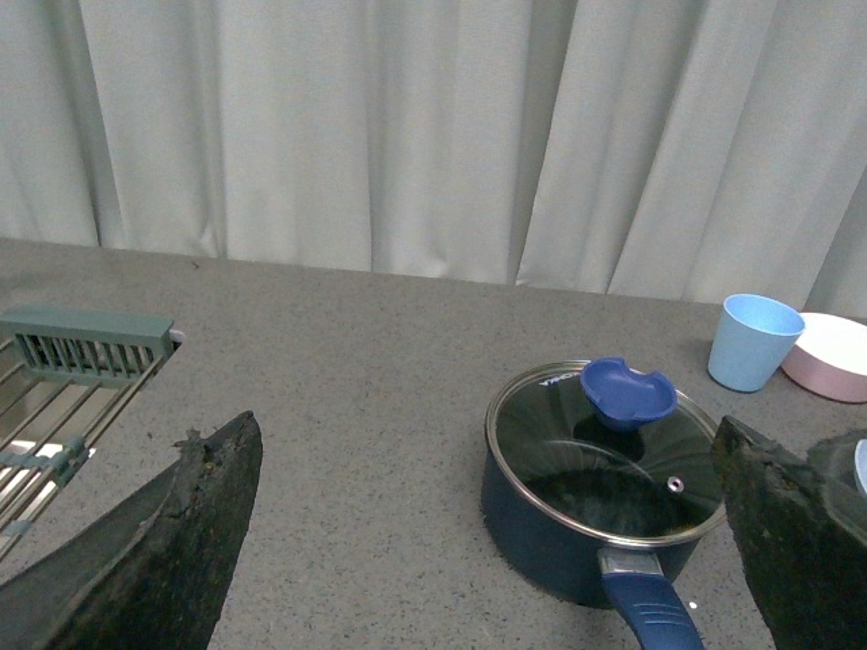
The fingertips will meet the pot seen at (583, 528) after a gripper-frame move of 3.1 inches right, 7.5 inches down and 5.4 inches forward.
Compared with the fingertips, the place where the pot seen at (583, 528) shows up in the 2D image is lower.
